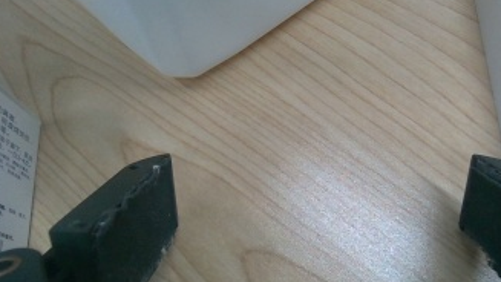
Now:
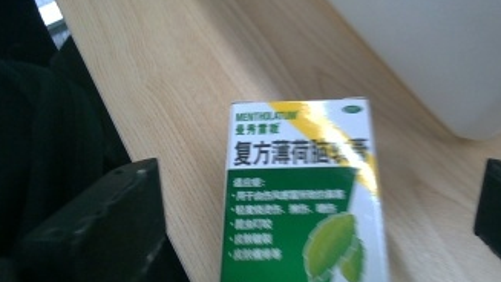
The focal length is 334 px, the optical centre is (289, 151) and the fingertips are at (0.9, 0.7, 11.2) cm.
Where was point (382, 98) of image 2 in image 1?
[97, 55]
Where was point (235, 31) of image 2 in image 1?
out of view
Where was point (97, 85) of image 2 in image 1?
out of view
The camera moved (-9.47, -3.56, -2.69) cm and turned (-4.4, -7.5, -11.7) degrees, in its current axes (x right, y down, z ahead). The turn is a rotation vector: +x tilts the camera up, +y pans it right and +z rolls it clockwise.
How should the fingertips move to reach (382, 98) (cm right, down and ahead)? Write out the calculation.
Same point in image 1: (97, 55)
Lens distortion: small
Corrected for the turn = (97, 55) rotated by (4.4, 7.5, 11.7) degrees = (171, 2)
Shift in x = 171 − 382 = -211 px
Pixels from centre = 171 − 289 = -118 px
Depth = (focal length × move right − pixels from centre × move ahead) / shift = (334 × (-9.47) − (-118) × (-2.69)) / (-211) = (-3162.98 − 317.42) / (-211) = -3480.4 / (-211) = 16.5 cm
Right of the camera = (x − centre x) × depth / focal length = (382 − 289) × 16.5 / 334 = 4.6 cm
Down from the camera = (y − centre y) × depth / focal length = (98 − 151) × 16.5 / 334 = -2.6 cm
Offset = (right, down, depth) − fingertips = (4.6, -2.6, 16.5) − (0.9, 0.7, 11.2) = (3.7, -3.3, 5.3) cm
Between the fingers? no
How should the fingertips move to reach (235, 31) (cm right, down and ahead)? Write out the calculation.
Same point in image 1: out of view, so can't triangulate
Estimated depth ≈ 18.6 cm
Right of the camera = (x − centre x) × depth / focal length = (235 − 289) × 18.6 / 334 = -3.0 cm
Down from the camera = (y − centre y) × depth / focal length = (31 − 151) × 18.6 / 334 = -6.7 cm
Offset = (right, down, depth) − fingertips = (-3.0, -6.7, 18.6) − (0.9, 0.7, 11.2) = (-3.9, -7.4, 7.4) cm
Between the fingers? no
